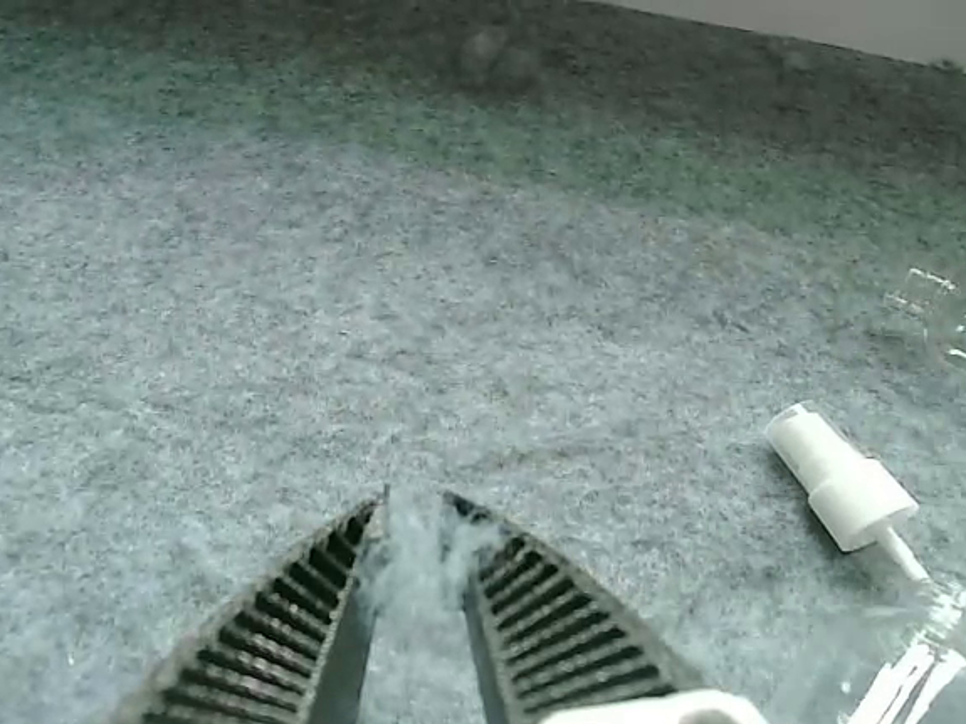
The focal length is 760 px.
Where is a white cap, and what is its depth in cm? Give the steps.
Pixel: (857, 496)
Endpoints: (823, 521), (882, 467)
Size in the image = √((882 − 823)² + (521 − 467)²) = 80 px
Real size ≈ 2.4 cm
Distance = focal length × real size / size in the image = 760 × 2.4 / 80 = 22.8 cm
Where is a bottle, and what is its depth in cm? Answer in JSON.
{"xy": [934, 301], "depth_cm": 31.7}
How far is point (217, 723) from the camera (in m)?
0.08
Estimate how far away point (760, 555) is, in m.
0.23
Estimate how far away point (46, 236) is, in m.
0.28
